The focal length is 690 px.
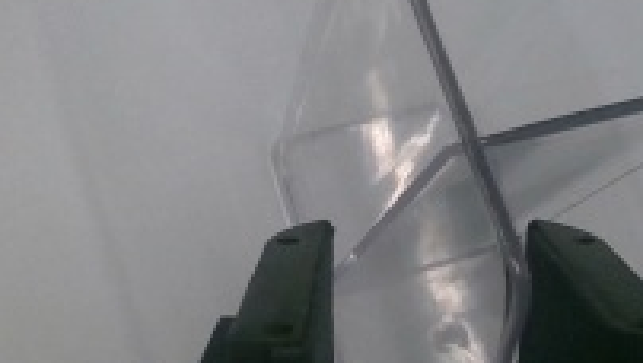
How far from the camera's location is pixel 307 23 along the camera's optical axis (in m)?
0.206

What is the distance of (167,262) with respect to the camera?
6.80 inches

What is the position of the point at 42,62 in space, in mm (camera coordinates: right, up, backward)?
(-72, 31, -185)

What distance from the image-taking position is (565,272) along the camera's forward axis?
0.272 feet

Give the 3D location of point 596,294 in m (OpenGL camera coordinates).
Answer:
(0.032, -0.013, -0.077)

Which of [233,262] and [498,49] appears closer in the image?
[233,262]

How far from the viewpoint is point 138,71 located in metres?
0.189

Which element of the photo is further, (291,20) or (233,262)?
(291,20)

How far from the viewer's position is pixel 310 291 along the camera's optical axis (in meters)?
0.082

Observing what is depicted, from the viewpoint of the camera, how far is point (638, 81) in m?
0.224

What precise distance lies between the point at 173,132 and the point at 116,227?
30mm

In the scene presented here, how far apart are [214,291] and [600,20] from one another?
15.4 cm

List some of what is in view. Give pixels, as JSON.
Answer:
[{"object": "clear plastic box", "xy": [431, 170]}]

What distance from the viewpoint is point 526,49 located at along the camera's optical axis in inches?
8.63

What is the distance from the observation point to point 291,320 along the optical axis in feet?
0.244

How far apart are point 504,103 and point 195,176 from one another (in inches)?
3.76

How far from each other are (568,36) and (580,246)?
151 millimetres
